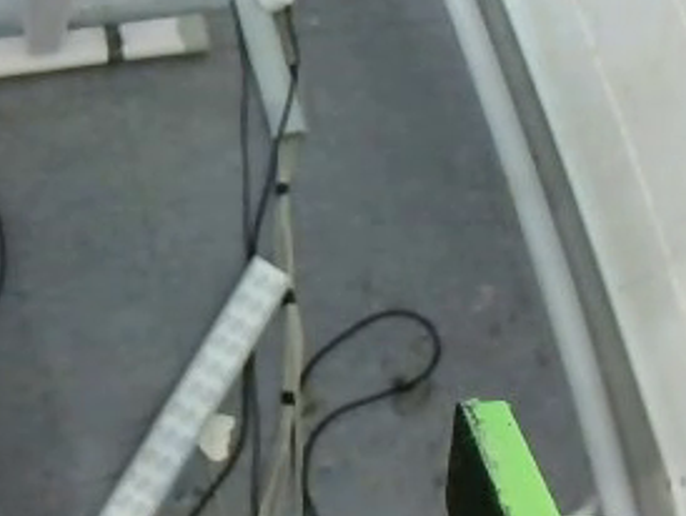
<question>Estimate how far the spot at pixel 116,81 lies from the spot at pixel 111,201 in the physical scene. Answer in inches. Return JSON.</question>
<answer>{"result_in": 7.4}</answer>
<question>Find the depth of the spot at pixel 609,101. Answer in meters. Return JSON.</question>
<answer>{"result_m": 1.339}</answer>
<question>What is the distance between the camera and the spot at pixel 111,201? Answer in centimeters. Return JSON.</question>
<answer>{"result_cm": 125.2}</answer>
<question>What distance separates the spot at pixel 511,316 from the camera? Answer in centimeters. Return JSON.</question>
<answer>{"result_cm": 141.5}</answer>
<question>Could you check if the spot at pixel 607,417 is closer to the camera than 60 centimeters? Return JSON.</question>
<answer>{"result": false}</answer>
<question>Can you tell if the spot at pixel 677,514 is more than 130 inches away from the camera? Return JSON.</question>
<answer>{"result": false}</answer>
